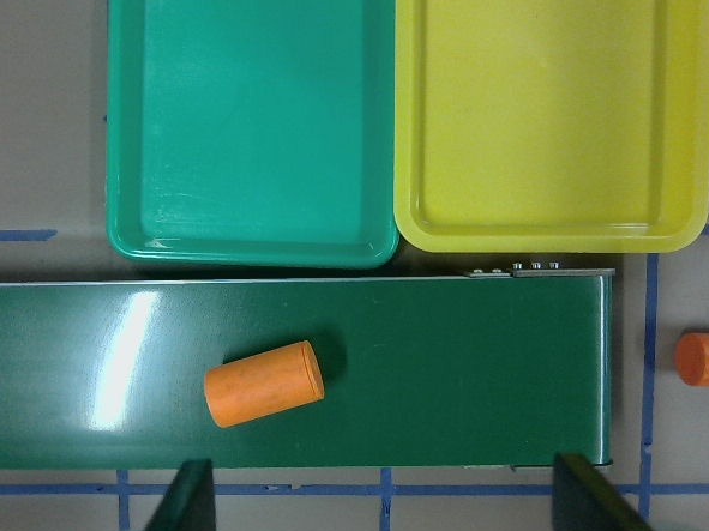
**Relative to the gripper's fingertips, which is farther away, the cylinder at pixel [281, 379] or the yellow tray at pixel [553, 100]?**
yellow tray

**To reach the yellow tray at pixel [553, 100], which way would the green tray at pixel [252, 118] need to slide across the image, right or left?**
right

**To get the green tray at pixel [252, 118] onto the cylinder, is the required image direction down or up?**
down

